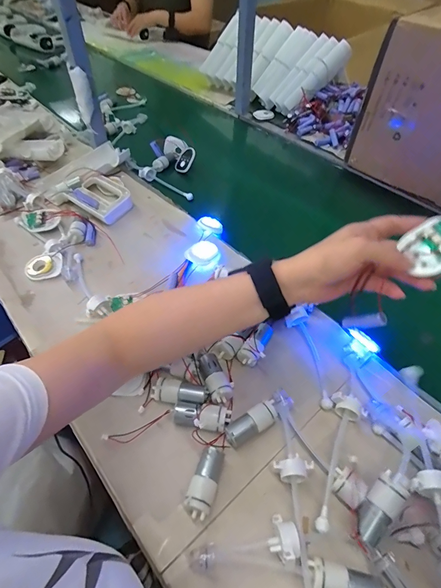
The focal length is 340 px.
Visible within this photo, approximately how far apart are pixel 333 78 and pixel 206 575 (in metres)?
1.106

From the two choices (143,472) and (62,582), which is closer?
(62,582)

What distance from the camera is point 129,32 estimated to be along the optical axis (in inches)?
65.02

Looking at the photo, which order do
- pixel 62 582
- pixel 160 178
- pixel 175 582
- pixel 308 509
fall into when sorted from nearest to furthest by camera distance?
1. pixel 62 582
2. pixel 175 582
3. pixel 308 509
4. pixel 160 178

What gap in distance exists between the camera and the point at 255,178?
1247 millimetres

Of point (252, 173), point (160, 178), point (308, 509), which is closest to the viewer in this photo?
point (308, 509)

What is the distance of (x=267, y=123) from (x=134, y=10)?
1220 mm

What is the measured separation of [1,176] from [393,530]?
0.807 metres

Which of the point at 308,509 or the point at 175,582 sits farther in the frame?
the point at 308,509

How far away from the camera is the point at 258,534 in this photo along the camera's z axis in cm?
32.1

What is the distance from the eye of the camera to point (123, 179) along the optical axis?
71.5 cm

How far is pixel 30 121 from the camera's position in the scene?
2.780 feet

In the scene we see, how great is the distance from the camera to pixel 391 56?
0.624m

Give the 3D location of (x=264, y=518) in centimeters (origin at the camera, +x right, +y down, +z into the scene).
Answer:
(4.3, 22.0, 33.1)

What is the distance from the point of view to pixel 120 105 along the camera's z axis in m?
1.033

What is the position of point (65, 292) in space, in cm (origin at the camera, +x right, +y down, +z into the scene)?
(-23.9, -0.3, 52.0)

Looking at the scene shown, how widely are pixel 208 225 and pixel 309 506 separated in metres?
0.455

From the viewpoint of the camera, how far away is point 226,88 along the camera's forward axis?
1.091 meters

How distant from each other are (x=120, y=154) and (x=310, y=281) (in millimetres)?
593

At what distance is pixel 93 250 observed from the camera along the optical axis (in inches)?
23.05

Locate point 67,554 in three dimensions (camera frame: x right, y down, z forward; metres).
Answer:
(-0.101, 0.172, 0.223)

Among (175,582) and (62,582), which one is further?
(175,582)

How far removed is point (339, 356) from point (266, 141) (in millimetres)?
852
